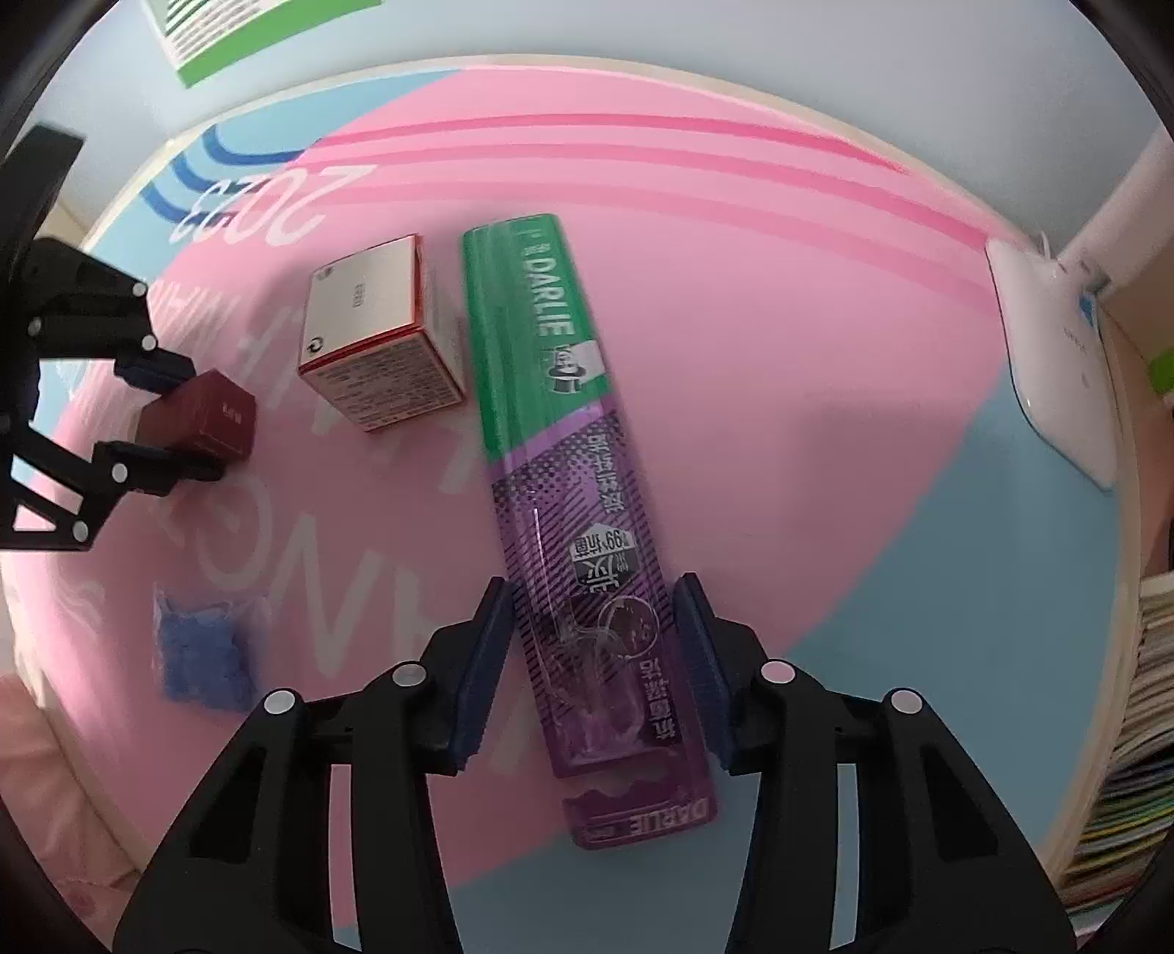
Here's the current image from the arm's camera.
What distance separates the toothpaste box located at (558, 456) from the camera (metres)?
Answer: approximately 0.133 metres
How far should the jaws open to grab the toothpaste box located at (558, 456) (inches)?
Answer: approximately 1.7 inches
